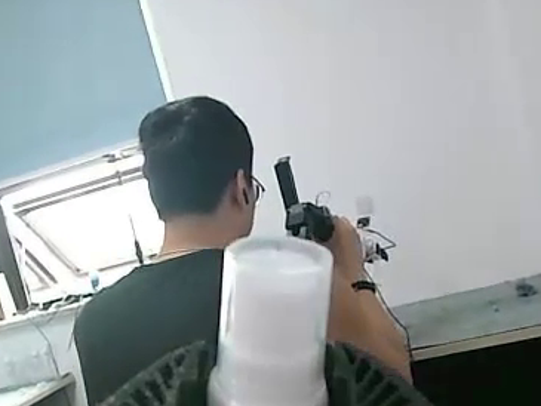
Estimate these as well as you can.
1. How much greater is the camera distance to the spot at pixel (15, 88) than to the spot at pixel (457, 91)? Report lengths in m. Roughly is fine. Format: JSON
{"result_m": 0.5}
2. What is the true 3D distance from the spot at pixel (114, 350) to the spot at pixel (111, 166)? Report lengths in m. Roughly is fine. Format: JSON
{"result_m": 1.6}
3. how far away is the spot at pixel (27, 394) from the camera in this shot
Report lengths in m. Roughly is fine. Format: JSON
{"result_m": 2.2}
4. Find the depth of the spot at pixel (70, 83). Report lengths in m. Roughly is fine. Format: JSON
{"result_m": 2.4}
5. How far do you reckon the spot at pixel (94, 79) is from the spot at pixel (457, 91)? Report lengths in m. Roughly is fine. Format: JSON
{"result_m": 1.2}
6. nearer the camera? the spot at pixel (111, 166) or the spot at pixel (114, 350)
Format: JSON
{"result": "spot at pixel (114, 350)"}
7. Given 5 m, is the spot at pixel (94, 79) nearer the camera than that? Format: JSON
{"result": true}
